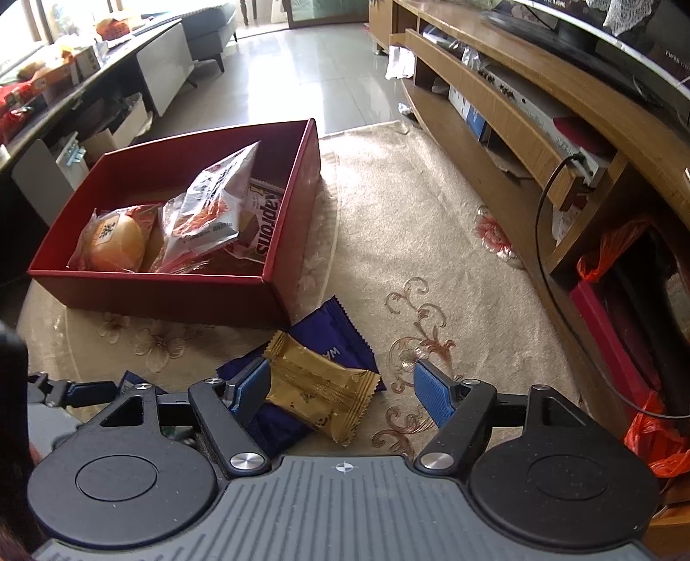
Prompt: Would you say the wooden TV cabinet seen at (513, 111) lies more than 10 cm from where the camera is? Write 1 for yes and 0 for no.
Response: 1

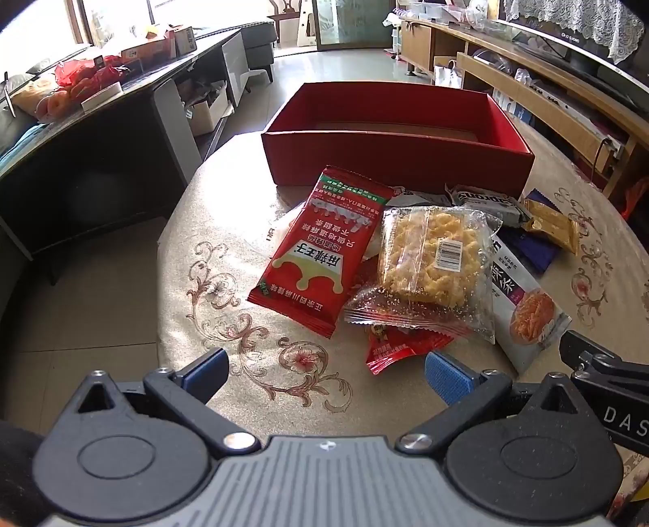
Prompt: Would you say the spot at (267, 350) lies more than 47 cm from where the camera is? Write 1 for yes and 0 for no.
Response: 0

